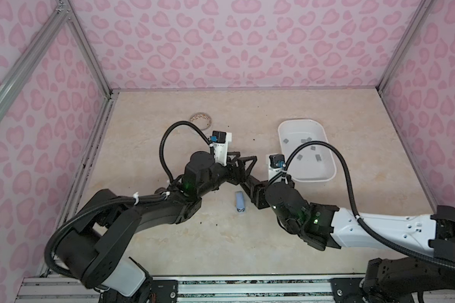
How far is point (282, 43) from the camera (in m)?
1.097
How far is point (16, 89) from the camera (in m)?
0.715
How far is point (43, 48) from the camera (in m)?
0.812
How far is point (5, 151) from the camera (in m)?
0.735
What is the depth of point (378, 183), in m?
0.956
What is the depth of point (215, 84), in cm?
125.7
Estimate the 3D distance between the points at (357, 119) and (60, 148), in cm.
108.6
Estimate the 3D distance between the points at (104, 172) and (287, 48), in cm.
81.3
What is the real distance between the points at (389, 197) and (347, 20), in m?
0.618
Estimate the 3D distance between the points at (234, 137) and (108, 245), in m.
0.676
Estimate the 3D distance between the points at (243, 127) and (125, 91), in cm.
55.0
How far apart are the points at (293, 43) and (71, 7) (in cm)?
78.7
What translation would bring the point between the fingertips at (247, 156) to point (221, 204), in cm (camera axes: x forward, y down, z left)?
5.8, 16.1, 7.9
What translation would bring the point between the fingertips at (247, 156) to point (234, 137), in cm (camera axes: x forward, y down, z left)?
22.4, -3.9, 3.6
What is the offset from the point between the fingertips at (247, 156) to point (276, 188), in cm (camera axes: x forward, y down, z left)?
-22.5, 3.7, -4.8
